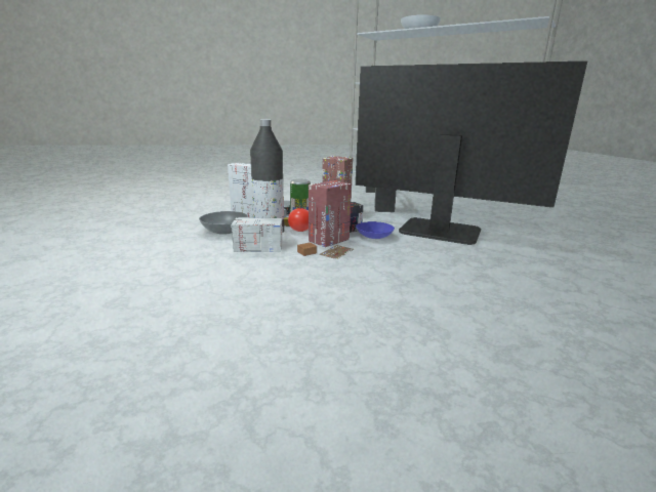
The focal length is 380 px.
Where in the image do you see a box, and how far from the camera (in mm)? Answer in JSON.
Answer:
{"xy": [329, 212], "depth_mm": 979}

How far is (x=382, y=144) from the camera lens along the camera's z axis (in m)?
1.144

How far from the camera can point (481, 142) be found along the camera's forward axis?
1.025 m

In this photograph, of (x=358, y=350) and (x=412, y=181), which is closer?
(x=358, y=350)

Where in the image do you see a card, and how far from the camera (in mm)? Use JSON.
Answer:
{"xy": [336, 251], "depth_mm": 975}

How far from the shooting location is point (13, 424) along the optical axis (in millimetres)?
440

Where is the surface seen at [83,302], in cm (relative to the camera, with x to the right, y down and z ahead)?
(-45.1, 10.5, 70.6)

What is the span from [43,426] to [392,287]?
591 millimetres

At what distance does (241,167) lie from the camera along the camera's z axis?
3.817ft

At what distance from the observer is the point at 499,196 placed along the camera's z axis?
1.045 meters

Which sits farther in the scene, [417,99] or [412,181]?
[412,181]

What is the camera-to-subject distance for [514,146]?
3.260ft

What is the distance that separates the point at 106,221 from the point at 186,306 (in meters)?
0.664

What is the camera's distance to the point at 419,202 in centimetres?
149.5

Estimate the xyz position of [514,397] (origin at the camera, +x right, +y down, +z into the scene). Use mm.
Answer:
(242, 197, 498)

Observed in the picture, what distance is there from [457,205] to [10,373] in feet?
4.461

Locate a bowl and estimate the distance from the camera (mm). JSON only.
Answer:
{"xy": [220, 219], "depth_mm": 1157}

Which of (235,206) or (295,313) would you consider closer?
(295,313)

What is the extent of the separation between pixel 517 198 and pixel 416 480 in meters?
0.849

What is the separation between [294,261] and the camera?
0.909 meters
